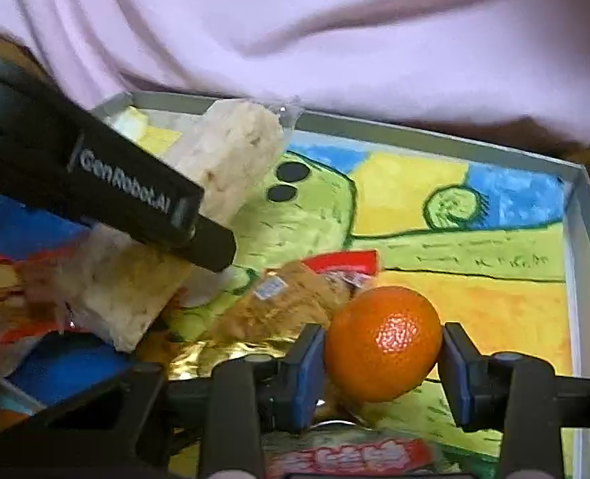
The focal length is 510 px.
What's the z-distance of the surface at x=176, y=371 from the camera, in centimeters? Looks like 19.0 centimeters.
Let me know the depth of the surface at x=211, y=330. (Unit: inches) 8.0 inches, roughly.
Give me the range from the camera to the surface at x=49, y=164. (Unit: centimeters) Somewhere near 9.8 centimeters.
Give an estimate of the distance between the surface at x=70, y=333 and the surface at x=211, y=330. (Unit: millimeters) Straight line: 79 millimeters.
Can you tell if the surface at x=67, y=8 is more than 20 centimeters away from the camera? yes
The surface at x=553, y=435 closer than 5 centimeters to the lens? no
